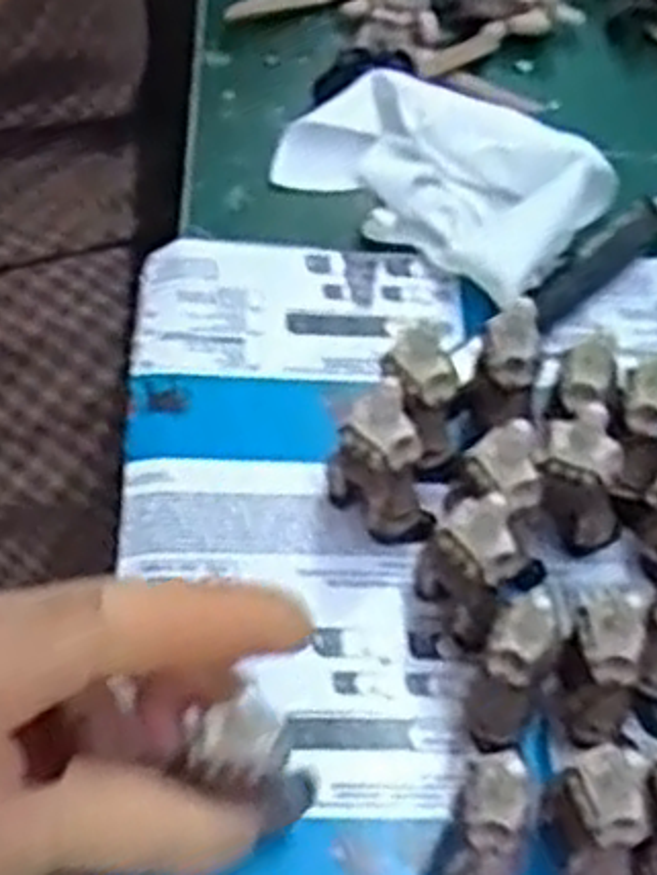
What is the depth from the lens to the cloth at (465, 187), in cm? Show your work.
Edges: (296, 119), (562, 253)
True size across the line of sight ≈ 10.3 cm
Apparent size = sqrt((562 - 296)^2 + (253 - 119)^2) = 298 px
Focal length ≈ 1360 px
Distance = focal length * true size / apparent size = 1360 * 10.3 / 298 = 47.0 cm
